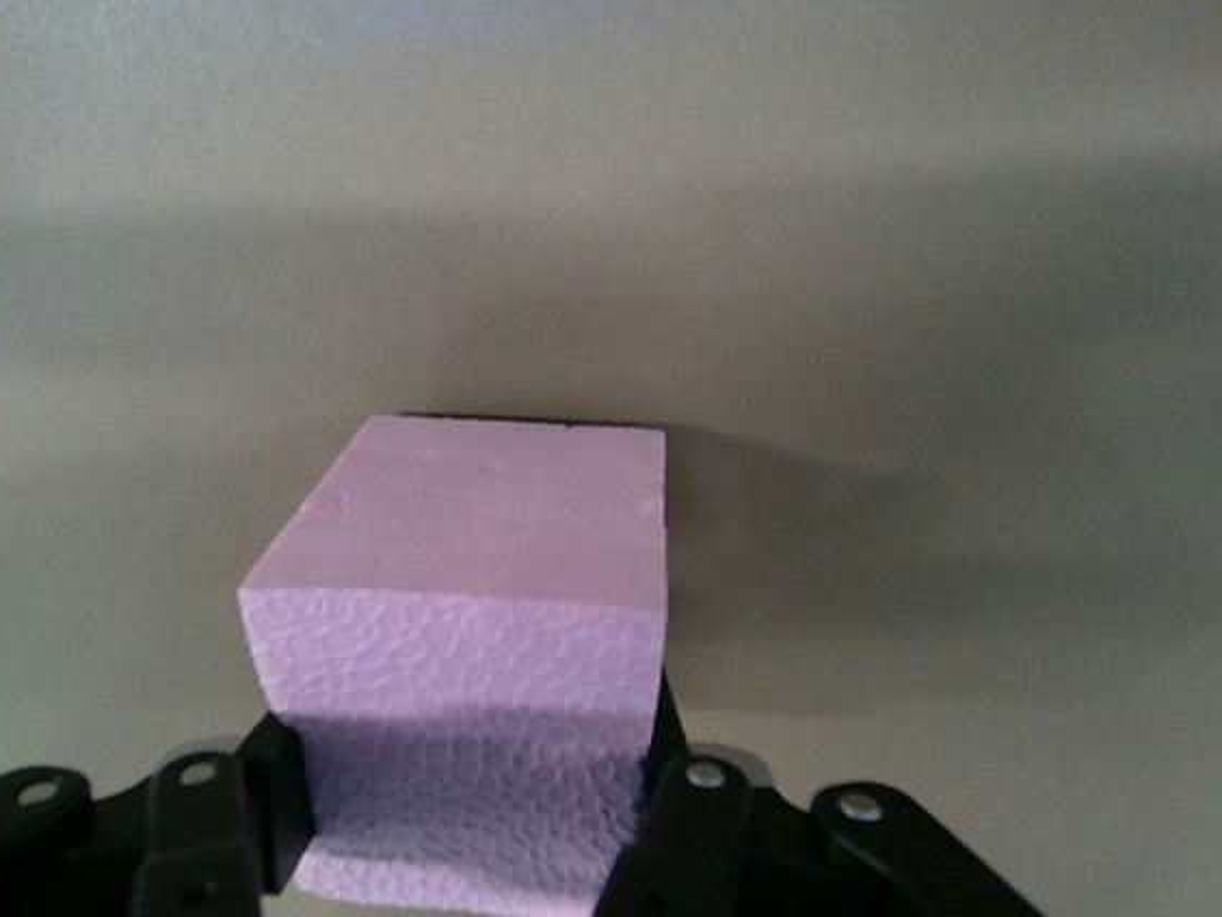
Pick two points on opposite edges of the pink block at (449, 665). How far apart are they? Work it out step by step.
True span: about 5.8 cm
Edges: (254, 654), (658, 677)
Span in pixels = sqrt((658 - 254)^2 + (677 - 654)^2) = 405 px
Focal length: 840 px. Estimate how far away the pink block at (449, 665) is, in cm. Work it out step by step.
Depth = focal length * true span / span in pixels = 840 * 5.8 / 405 = 12.0 cm
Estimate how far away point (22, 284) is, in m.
0.172
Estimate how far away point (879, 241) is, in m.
0.154
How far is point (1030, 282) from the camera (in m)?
0.155
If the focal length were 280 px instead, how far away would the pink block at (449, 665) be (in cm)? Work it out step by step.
Depth = focal length * true span / span in pixels = 280 * 5.8 / 405 = 4.0 cm
